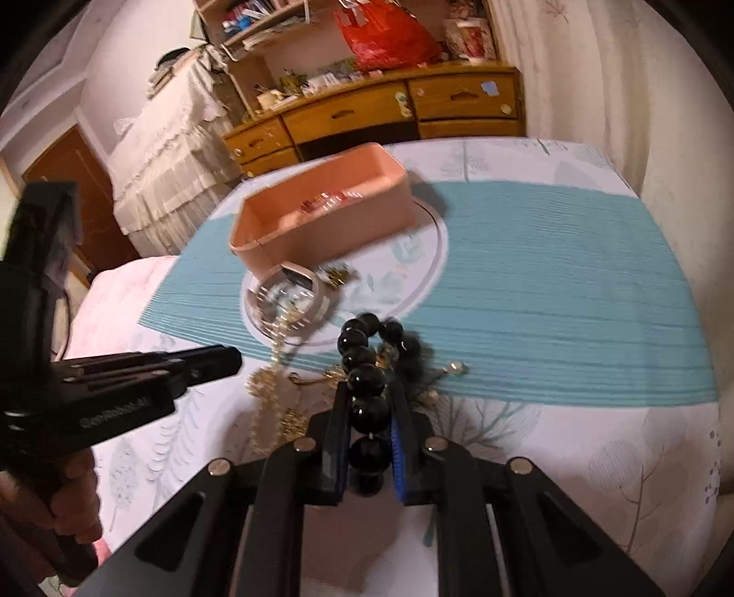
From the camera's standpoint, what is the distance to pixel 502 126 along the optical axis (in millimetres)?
661

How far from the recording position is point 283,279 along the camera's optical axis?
0.242 meters

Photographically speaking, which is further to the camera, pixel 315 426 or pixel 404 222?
pixel 404 222

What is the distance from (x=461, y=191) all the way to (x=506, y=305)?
149 mm

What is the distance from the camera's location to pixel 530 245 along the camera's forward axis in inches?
7.52

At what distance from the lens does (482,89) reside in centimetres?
58.3

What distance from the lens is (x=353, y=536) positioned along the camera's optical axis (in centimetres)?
11.6

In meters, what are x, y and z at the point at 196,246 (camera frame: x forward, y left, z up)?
(0.390, 0.282, 0.114)

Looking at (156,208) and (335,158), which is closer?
(335,158)

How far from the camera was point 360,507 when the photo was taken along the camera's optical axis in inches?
4.94

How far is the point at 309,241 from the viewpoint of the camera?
231mm

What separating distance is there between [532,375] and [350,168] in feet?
0.954

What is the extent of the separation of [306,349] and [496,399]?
5.18 inches

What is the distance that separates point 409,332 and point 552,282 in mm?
110

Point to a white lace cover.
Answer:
(165, 152)

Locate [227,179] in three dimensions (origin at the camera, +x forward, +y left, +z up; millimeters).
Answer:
(1130, 685, 666)

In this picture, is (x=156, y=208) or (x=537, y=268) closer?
(x=537, y=268)

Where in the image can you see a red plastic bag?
(385, 36)

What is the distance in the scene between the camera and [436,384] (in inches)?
6.12
